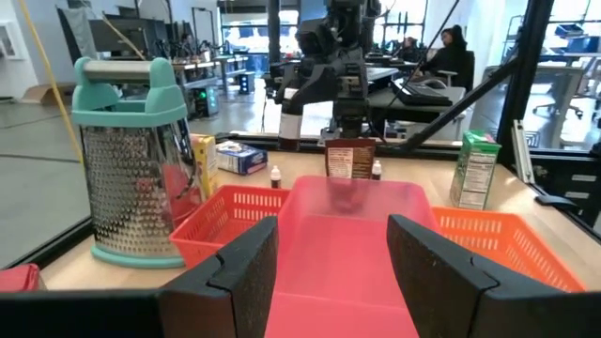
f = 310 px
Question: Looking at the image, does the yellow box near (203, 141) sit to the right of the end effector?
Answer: nope

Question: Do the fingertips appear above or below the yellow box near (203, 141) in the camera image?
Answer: below

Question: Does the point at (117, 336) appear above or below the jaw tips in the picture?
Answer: below

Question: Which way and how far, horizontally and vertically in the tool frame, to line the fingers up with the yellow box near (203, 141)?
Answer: left by 164 millimeters, down by 60 millimeters

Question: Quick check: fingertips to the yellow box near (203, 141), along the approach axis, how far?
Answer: about 357 millimeters

